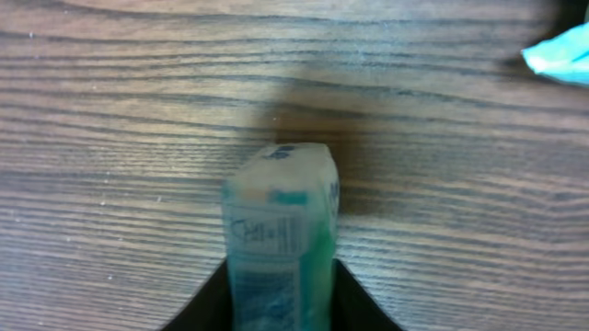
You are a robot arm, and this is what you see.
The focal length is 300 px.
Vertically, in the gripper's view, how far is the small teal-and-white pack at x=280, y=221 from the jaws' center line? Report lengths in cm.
up by 3.2 centimetres
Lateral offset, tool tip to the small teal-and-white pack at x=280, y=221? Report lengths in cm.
left by 0.2 centimetres
